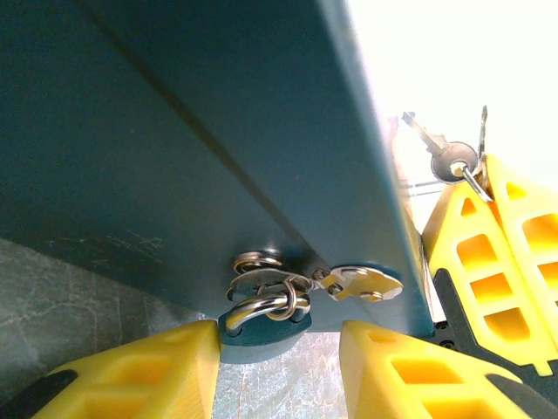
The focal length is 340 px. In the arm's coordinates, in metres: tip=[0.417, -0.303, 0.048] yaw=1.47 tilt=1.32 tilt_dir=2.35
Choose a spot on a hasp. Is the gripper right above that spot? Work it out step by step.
Hasp: at (361, 283)
Going straight down, the gripper lands at: (279, 337)
Error right in the image ≈ -0.007 m, ignoring height (the point only appears right of the landing spot because of the viewpoint)
Error up in the image ≈ 0.011 m
Image right, in the arm's axes = (cos(yaw), sin(yaw)) = (cos(1.47), sin(1.47)) = (0.101, 0.995)
Image up, in the arm's axes = (-sin(yaw), cos(yaw)) = (-0.995, 0.101)
Move = error right × image right + error up × image up = -0.007 × (0.101, 0.995) + 0.011 × (-0.995, 0.101) = (-0.012, -0.006) m
Target = tip + move = (0.417, -0.303) + (-0.012, -0.006) = (0.405, -0.309) m
Distance to move = √((-0.012)² + (-0.006)²) = 0.013 m
Lined up (within 0.02 m)? 0.013 < 0.02, so yes
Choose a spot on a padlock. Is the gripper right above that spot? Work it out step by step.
Padlock: at (261, 307)
Going straight down, the gripper lands at: (279, 337)
Error right in the image ≈ -0.020 m
Error up in the image ≈ 0.006 m
Image right, in the arm's axes = (cos(yaw), sin(yaw)) = (cos(1.47), sin(1.47)) = (0.101, 0.995)
Image up, in the arm's axes = (-sin(yaw), cos(yaw)) = (-0.995, 0.101)
Move = error right × image right + error up × image up = -0.020 × (0.101, 0.995) + 0.006 × (-0.995, 0.101) = (-0.008, -0.019) m
Target = tip + move = (0.417, -0.303) + (-0.008, -0.019) = (0.409, -0.322) m
Distance to move = √((-0.008)² + (-0.019)²) = 0.021 m
Lined up (within 0.02 m)? 0.021 ≥ 0.02, so no
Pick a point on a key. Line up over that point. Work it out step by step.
Key: at (453, 162)
Going straight down, the gripper lands at: (279, 337)
Error right in the image ≈ 0.022 m
Error up in the image ≈ 0.053 m
Image right, in the arm's axes = (cos(yaw), sin(yaw)) = (cos(1.47), sin(1.47)) = (0.101, 0.995)
Image up, in the arm's axes = (-sin(yaw), cos(yaw)) = (-0.995, 0.101)
Move = error right × image right + error up × image up = 0.022 × (0.101, 0.995) + 0.053 × (-0.995, 0.101) = (-0.051, 0.027) m
Target = tip + move = (0.417, -0.303) + (-0.051, 0.027) = (0.366, -0.276) m
Distance to move = √((-0.051)² + 0.027²) = 0.058 m
Lined up to begin with (within 0.02 m)? 0.058 ≥ 0.02, so no
